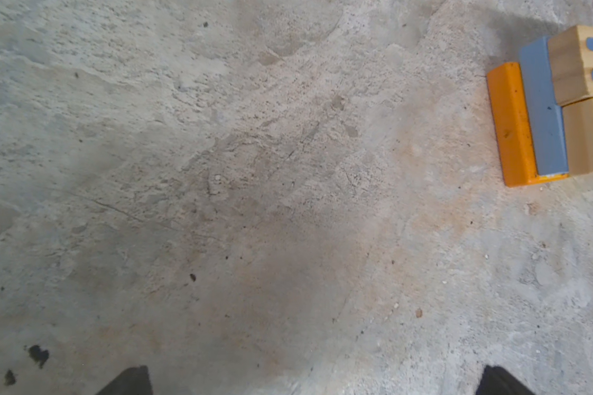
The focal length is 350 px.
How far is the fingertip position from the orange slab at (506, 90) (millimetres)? around 160 millimetres
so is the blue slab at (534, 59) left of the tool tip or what no
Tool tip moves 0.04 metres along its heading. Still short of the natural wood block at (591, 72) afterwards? yes
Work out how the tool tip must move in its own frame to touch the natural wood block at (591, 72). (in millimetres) 120 millimetres to the right / 59 millimetres up / 92 millimetres forward
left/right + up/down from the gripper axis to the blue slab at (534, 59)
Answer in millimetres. 108 millimetres to the right / 61 millimetres up
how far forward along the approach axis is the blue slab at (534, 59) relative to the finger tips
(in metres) around 0.115 metres
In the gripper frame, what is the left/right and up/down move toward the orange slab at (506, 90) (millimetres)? 99 millimetres to the right / 46 millimetres up
